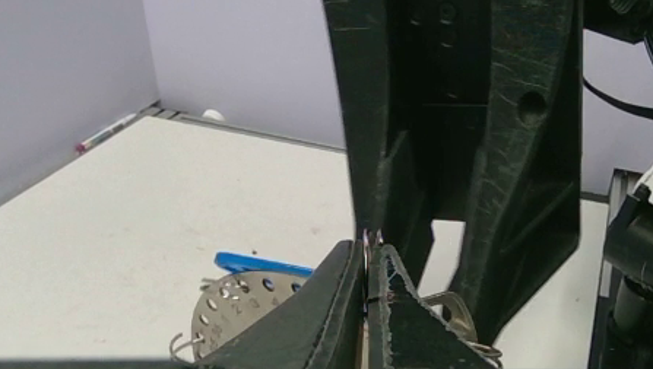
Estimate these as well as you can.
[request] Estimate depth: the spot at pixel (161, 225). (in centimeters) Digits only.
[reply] 76.8
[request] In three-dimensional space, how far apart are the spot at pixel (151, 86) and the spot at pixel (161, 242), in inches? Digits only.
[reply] 17.0
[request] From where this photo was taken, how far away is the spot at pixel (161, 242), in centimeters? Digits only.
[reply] 73.8
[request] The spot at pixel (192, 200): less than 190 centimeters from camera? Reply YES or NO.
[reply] YES
